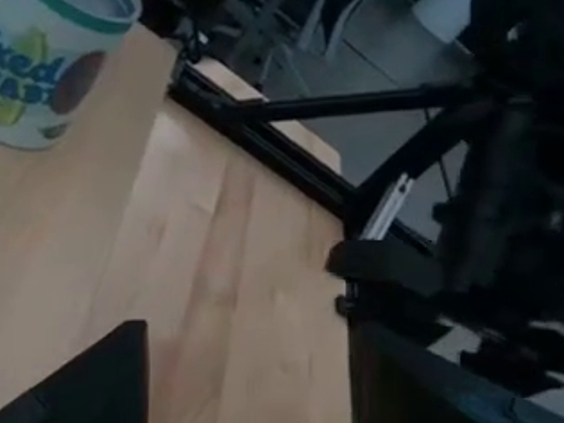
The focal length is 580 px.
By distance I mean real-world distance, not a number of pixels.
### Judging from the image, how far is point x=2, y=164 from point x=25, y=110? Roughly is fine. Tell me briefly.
Best guess: 1 inch.

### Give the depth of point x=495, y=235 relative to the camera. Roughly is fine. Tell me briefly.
Depth: 12 inches.

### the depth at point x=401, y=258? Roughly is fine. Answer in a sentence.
Its depth is about 12 inches.

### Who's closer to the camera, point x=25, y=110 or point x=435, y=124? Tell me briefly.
point x=25, y=110

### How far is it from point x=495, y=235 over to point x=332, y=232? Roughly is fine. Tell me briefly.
Roughly 18 inches in a straight line.

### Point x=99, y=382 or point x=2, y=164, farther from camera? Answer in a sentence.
That's point x=2, y=164.

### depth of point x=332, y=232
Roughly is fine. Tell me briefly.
Estimated at 30 inches.

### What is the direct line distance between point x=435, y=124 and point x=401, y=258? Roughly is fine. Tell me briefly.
19 inches or so.

